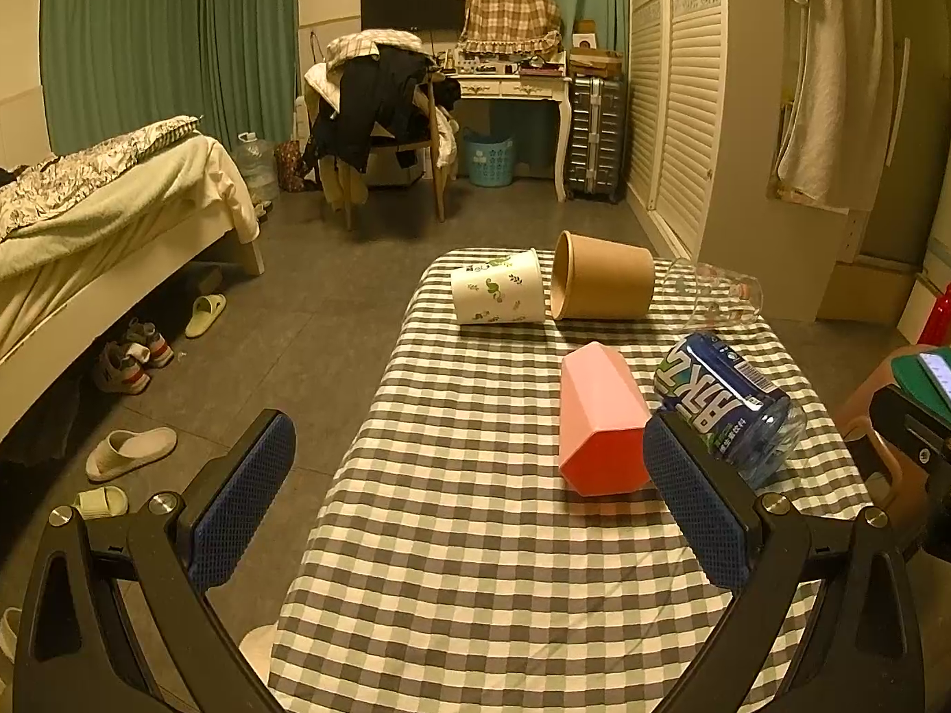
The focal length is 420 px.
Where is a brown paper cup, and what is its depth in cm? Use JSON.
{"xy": [600, 275], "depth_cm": 36.7}
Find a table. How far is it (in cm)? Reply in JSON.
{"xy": [485, 566], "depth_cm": 19.9}
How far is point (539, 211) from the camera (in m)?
2.185
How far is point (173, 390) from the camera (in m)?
0.992
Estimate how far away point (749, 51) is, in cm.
85.8
